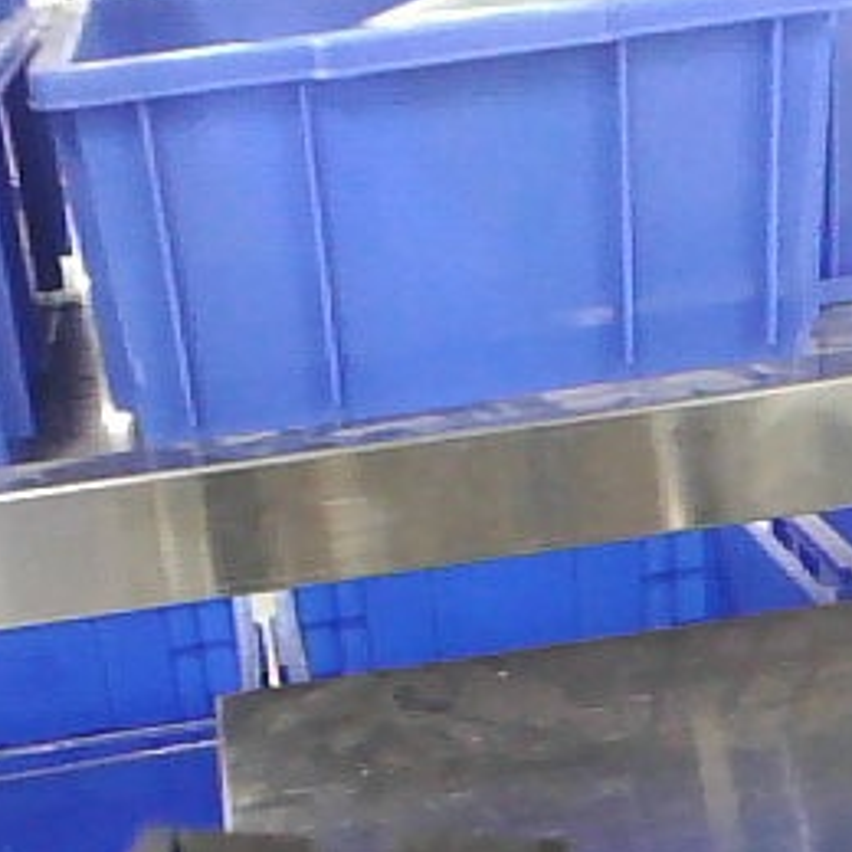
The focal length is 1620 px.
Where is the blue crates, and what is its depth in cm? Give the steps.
Position in the image: (440, 172)
Edge pixels: (79, 226), (824, 134)
Span in the image = √((824 - 79)² + (226 - 134)²) = 751 px
Actual span ≈ 31.7 cm
Distance from the camera = focal length × actual span / span in the image = 1620 × 31.7 / 751 = 68.4 cm
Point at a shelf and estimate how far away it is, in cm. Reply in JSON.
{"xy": [604, 480], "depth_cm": 67.2}
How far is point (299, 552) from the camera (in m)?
0.672
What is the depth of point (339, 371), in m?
0.703
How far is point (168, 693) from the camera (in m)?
1.451
